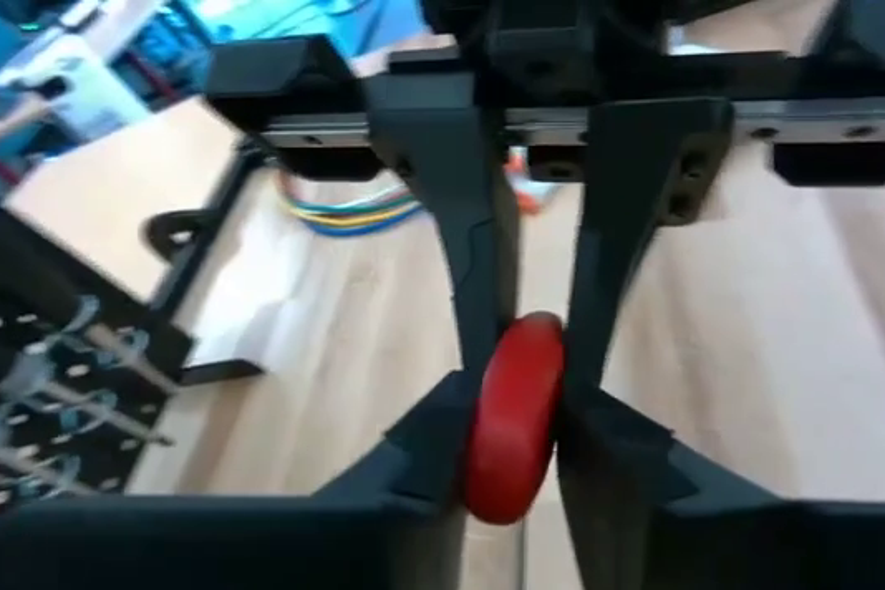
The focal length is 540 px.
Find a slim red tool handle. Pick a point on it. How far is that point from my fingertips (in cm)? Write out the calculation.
Where the fingertips would meet: at (510, 396), depth ≈ 11.0 cm
Slim red tool handle: at (509, 446), depth ≈ 8.2 cm
Forward = object depth - fingertip depth = 8.2 - 11.0 = -2.8 cm
Right of the fingertips ≈ -0.3 cm
Down from the fingertips ≈ 0.3 cm
Straight-line distance = √(forward² + right² + down²) = √((-2.8)² + (-0.3)² + 0.3²) = 2.8 cm
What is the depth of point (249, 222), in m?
0.539
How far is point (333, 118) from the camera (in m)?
0.148
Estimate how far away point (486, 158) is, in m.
0.122
